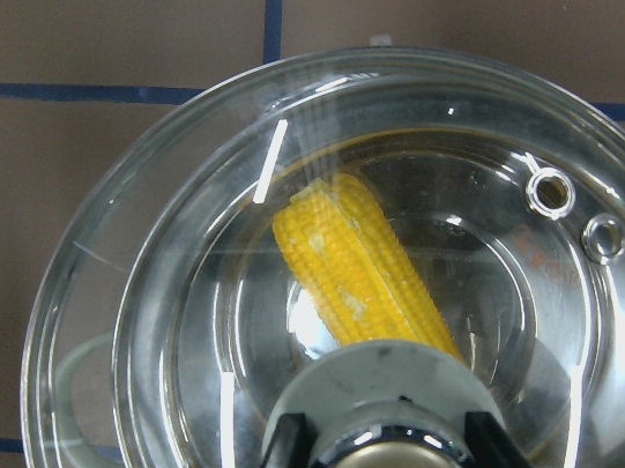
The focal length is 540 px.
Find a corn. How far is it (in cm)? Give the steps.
Pixel: (355, 269)
Opposite edges: (316, 313), (410, 260)
Apparent size = sqrt((410 - 316)^2 + (313 - 260)^2) = 108 px
Actual size: about 5.0 cm
Distance = focal length * actual size / apparent size = 540 * 5.0 / 108 = 25.0 cm
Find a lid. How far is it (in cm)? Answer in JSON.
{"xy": [148, 283], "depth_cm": 21.3}
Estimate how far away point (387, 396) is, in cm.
14.8
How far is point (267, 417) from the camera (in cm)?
26.2
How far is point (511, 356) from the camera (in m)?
0.278
